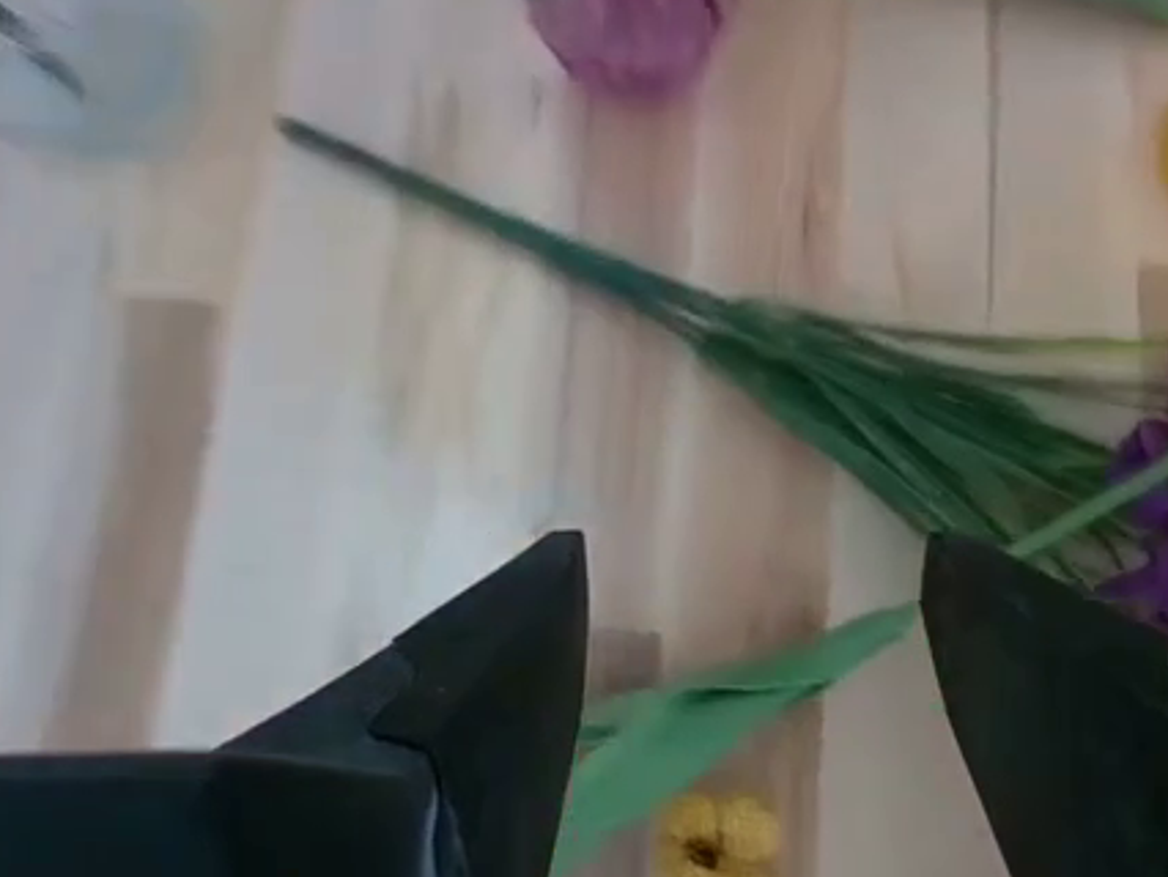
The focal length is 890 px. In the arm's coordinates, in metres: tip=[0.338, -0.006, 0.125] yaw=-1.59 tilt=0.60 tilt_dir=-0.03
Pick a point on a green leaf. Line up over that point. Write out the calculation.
Green leaf: at (695, 724)
Going straight down, the gripper lands at: (710, 618)
Error right in the image ≈ -0.004 m
Error up in the image ≈ -0.026 m
Image right, in the arm's axes = (cos(yaw), sin(yaw)) = (cos(-1.59), sin(-1.59)) = (-0.019, -1.000)
Image up, in the arm's axes = (-sin(yaw), cos(yaw)) = (1.000, -0.019)
Move = error right · image right + error up · image up = -0.004 · (-0.019, -1.000) + (-0.026) · (1.000, -0.019) = (-0.026, 0.004) m
Goal = tip + move = (0.338, -0.006) + (-0.026, 0.004) = (0.312, -0.002) m
Distance to move = √((-0.026)² + 0.004²) = 0.026 m
Lined up before the move (within 0.02 m)? 0.026 ≥ 0.02, so no
